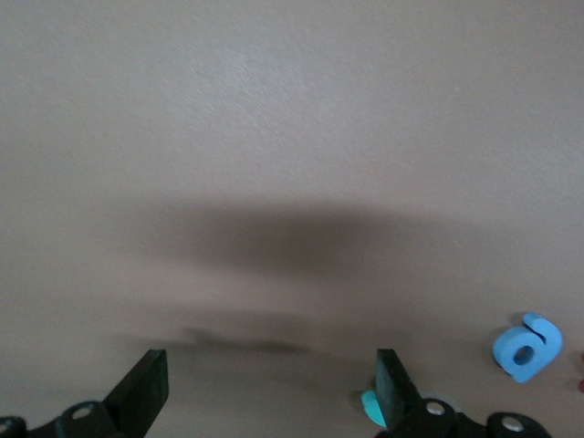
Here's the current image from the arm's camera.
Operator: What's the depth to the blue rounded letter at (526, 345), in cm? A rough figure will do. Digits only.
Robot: 18
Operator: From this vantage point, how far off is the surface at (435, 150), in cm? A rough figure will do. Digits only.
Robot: 17
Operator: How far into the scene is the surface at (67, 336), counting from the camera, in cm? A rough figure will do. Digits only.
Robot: 18
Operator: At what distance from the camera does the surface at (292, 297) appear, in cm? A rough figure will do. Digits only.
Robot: 18
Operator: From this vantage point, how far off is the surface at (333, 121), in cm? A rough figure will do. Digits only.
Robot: 16
